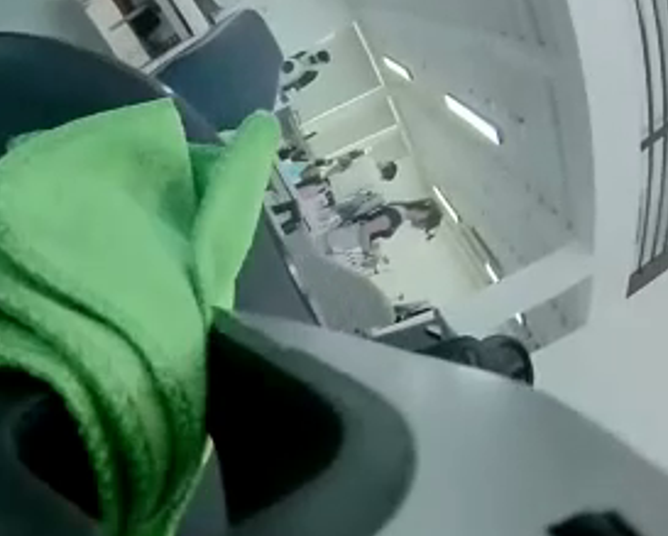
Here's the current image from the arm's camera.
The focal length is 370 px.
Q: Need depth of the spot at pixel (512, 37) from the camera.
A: roughly 8.9 feet
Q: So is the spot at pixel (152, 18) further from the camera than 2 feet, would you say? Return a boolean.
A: true
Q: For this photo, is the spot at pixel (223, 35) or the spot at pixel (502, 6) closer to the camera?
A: the spot at pixel (223, 35)
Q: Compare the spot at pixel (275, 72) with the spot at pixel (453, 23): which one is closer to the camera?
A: the spot at pixel (275, 72)
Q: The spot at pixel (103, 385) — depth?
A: roughly 0.2 feet
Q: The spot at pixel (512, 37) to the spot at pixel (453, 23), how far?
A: roughly 3.1 feet
